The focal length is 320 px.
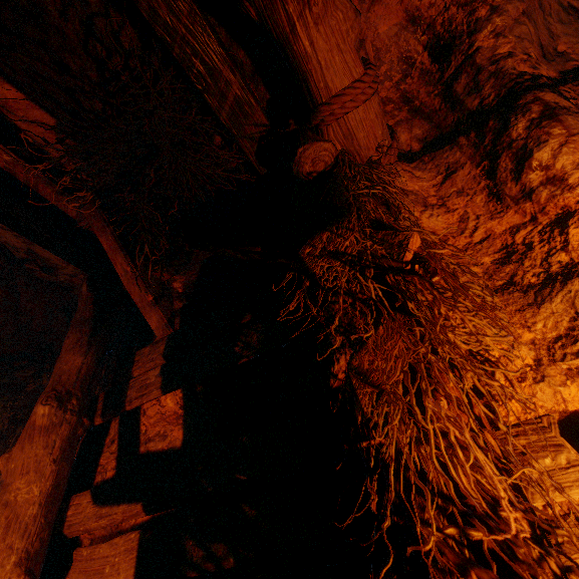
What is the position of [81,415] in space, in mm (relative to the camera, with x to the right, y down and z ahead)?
(-1572, 958, 2498)

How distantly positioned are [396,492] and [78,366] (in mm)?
2639

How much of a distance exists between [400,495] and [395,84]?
2.47m

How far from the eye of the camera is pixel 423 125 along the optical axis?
2220 millimetres

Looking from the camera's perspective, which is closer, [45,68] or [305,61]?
[305,61]

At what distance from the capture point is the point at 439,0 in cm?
193

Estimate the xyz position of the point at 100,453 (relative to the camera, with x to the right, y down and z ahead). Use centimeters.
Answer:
(-145, 126, 254)

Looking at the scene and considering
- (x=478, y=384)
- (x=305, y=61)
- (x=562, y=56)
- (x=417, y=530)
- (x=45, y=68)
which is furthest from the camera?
(x=45, y=68)

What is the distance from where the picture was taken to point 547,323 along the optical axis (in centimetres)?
151

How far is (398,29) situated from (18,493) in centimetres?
388

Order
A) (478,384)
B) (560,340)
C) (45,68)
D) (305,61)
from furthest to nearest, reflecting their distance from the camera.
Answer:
(45,68) > (305,61) > (560,340) > (478,384)

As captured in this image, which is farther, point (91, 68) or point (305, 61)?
point (91, 68)

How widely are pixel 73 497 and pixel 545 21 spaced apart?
4394 mm

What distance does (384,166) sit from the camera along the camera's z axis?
6.30ft

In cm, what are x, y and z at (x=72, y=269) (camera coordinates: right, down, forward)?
(-226, -21, 342)

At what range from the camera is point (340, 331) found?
7.07 feet

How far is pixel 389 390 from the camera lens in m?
1.20

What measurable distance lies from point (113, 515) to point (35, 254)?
8.56 feet

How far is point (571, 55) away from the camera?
6.53 ft

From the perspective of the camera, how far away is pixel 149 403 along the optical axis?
8.34 feet

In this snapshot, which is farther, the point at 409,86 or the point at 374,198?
the point at 409,86

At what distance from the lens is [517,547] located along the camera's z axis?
2.60 feet

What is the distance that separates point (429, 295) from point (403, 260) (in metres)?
0.18
